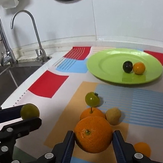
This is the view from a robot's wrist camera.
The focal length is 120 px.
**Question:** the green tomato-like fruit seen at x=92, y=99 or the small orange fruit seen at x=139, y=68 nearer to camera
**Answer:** It looks like the green tomato-like fruit is nearer.

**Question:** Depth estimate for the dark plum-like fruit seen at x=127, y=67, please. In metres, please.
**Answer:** 0.279 m or so.

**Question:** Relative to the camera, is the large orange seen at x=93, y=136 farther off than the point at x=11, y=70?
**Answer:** nope

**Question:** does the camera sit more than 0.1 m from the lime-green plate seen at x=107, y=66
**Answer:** yep

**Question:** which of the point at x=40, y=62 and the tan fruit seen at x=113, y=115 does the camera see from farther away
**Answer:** I'd go with the point at x=40, y=62.

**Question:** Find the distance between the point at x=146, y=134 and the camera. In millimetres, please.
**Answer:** Looks like 150 mm.

